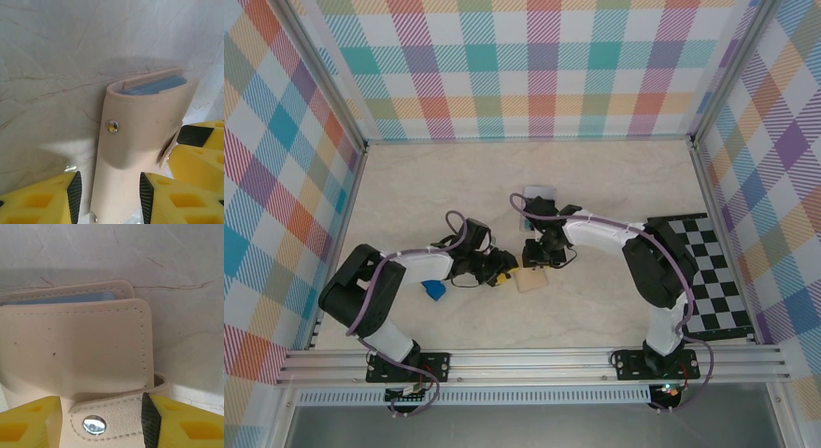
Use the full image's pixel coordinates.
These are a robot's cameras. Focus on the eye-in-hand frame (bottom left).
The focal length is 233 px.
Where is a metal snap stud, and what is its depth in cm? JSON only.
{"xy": [94, 424], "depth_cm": 9.8}
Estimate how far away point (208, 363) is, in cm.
9.3
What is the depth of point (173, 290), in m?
0.09
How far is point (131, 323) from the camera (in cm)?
8.6
